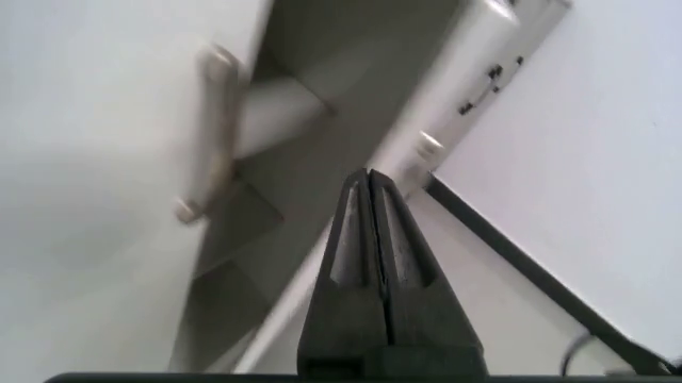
How far is the spot at (x=605, y=265) from me, looking through this camera?
79.5 cm
Estimate the true distance between the spot at (x=611, y=287) and the spot at (x=605, y=265).
5.6 cm
How far from the camera would you say the spot at (x=611, y=287) is?
80.0 cm
